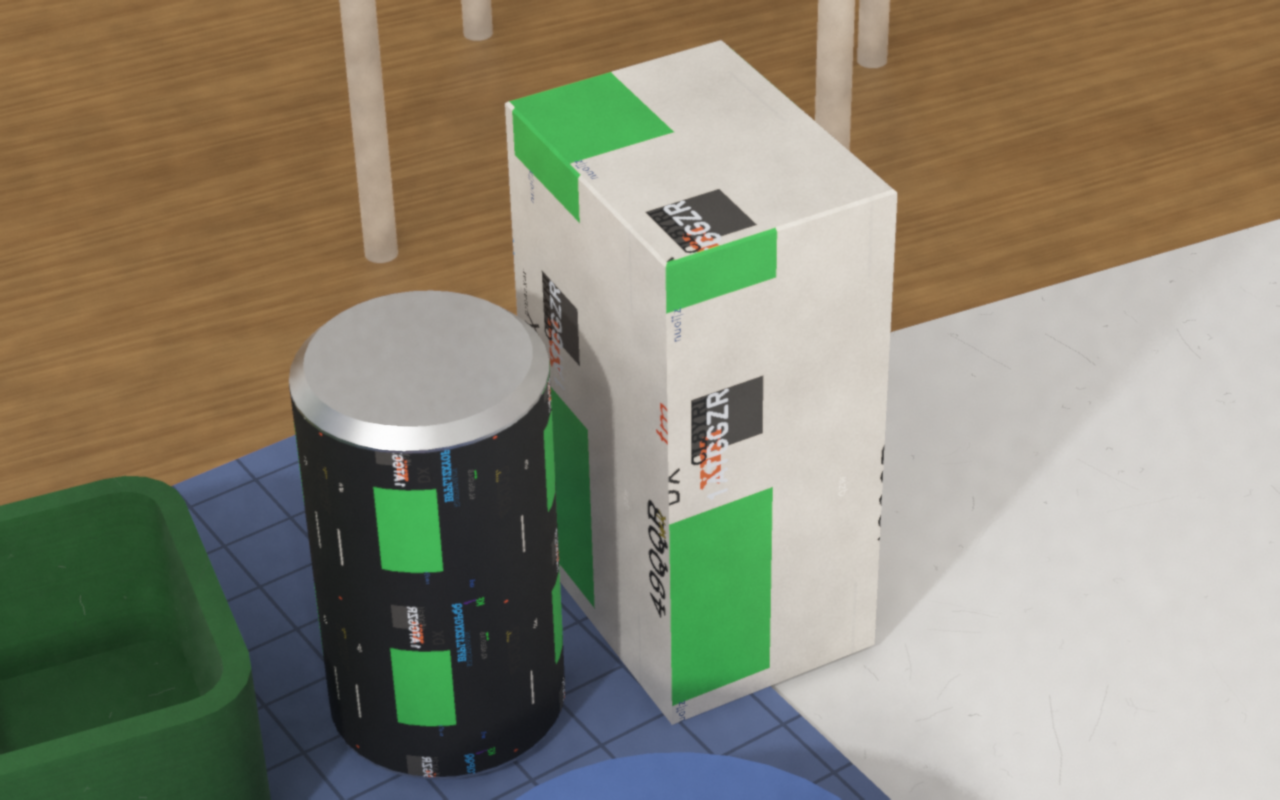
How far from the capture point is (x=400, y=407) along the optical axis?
0.638 metres

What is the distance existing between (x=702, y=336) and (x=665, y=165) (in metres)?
0.048

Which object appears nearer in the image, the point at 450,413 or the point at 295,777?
the point at 450,413

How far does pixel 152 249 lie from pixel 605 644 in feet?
5.015

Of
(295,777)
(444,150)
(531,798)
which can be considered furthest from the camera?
(444,150)

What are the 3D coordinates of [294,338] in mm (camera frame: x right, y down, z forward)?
(-281, -50, 2101)

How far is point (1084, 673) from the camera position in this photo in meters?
0.736

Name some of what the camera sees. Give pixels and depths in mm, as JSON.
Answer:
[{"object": "can", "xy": [432, 530], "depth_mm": 646}]

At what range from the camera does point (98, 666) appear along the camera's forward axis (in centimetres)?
73.9

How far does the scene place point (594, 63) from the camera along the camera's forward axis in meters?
2.443

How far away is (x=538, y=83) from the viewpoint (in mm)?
2415

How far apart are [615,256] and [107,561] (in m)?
0.181

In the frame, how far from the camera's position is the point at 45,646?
0.734m

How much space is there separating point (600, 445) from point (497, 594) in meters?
0.058

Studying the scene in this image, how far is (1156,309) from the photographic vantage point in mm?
876

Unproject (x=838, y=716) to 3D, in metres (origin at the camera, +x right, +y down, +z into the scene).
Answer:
(0.056, 0.089, 0.725)

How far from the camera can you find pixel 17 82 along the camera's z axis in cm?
243.4
